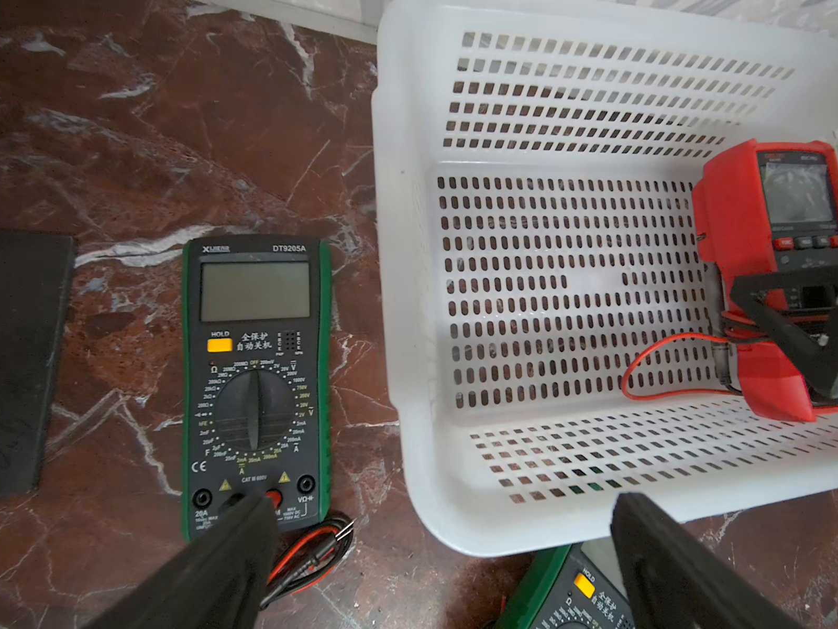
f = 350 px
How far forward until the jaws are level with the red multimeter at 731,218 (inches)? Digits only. 7.6
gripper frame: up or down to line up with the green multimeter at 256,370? down
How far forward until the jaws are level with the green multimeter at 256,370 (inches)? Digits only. 4.4
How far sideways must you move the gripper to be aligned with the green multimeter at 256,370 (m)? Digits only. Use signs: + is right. -0.112
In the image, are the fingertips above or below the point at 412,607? above
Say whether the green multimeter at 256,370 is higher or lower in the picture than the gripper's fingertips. higher
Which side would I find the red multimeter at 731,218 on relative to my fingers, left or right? right
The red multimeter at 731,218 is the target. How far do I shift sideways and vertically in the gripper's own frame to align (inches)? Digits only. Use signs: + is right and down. (8.2, -1.2)
